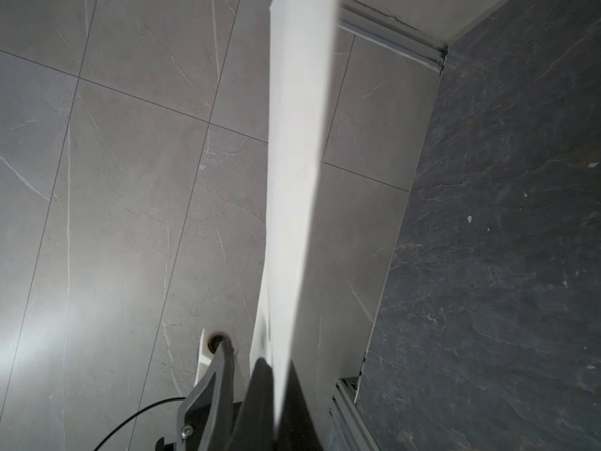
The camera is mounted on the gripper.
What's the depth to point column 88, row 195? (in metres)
0.470 m

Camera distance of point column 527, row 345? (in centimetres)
28.5 cm

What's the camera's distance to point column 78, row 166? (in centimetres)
46.2 cm

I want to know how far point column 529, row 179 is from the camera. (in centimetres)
32.5 cm

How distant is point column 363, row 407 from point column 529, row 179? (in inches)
17.5 in

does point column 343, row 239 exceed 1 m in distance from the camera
No

